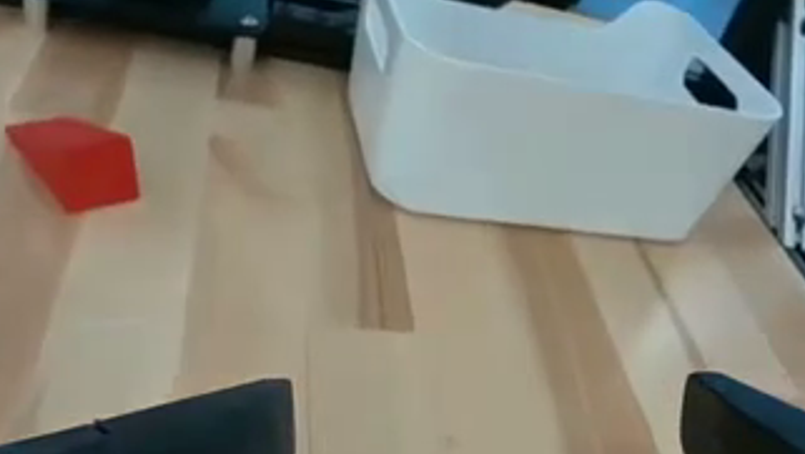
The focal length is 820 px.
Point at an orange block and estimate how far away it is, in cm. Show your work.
Pixel: (73, 151)
Edges: (32, 170), (133, 155)
Size in the image = √((133 - 32)² + (170 - 155)²) = 102 px
True size ≈ 4.2 cm
Depth = focal length · true size / size in the image = 820 · 4.2 / 102 = 33.8 cm
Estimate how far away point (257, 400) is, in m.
0.096
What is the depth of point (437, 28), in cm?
46.2
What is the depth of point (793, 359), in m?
0.383
